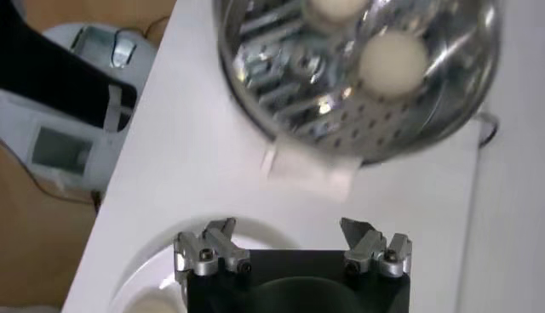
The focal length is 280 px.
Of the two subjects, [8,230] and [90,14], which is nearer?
[8,230]

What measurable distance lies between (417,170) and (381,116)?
20.7 centimetres

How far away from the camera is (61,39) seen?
95.9 centimetres

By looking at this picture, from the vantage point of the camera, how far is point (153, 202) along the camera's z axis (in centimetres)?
43.6

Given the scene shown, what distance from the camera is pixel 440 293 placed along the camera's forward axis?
468mm

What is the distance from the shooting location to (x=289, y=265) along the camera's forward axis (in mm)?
153

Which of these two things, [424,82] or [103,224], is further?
[103,224]

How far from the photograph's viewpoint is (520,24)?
0.555 meters

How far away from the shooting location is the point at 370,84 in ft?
1.098

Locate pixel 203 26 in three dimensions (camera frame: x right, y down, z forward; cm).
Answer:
(-12.5, -23.1, 48.8)

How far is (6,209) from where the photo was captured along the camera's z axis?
1.097m

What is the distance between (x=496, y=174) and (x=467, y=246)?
0.467ft

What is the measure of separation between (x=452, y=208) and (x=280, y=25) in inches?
16.51

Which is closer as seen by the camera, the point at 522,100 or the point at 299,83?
the point at 299,83

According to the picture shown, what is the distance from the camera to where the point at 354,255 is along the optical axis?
15.5cm

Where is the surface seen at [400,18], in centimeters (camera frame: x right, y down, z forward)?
(15.9, -18.0, 35.6)

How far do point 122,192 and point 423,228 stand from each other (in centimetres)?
49.6

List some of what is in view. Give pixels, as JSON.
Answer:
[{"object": "steamer", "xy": [444, 110]}]
